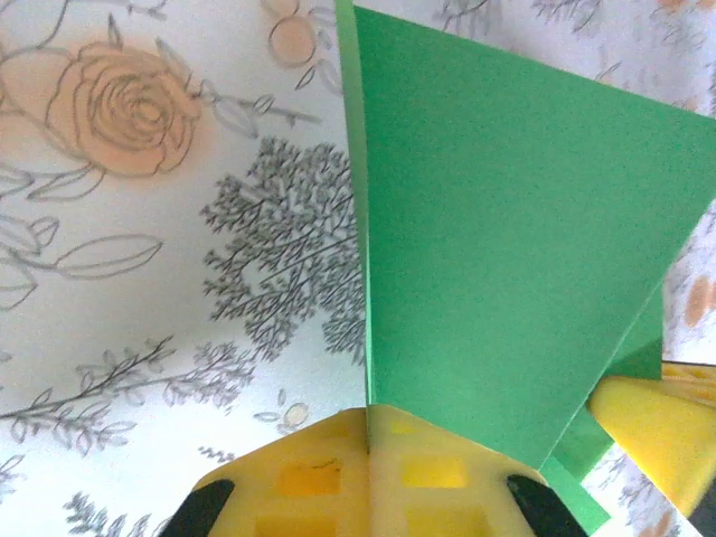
<question>I want the depth gap: how far behind the spot at (219, 375) is the spot at (361, 402), in m? Reply in plain English.</question>
<answer>With the spot at (219, 375) set to zero depth, the spot at (361, 402) sits at 0.03 m.</answer>
<question>please estimate depth for the green paper plane at (503, 247)
[m] Reply in plain English.</question>
<answer>The photo places the green paper plane at (503, 247) at a depth of 0.11 m.</answer>
<question>Could you check which is nearer to the camera, the spot at (301, 322) or the spot at (96, 280)? Reply in plain English.</question>
<answer>Comparing how far the spot at (301, 322) and the spot at (96, 280) are from the camera, the nearer is the spot at (96, 280).</answer>
<question>Give me the range from the camera to the spot at (233, 144). [m] Reply in plain English.</question>
<answer>The spot at (233, 144) sits 0.10 m from the camera.</answer>
<question>Out of the spot at (430, 186) and the spot at (351, 293), which is closer in? Reply in plain English.</question>
<answer>The nearer to the camera, of the spot at (430, 186) and the spot at (351, 293), is the spot at (430, 186).</answer>
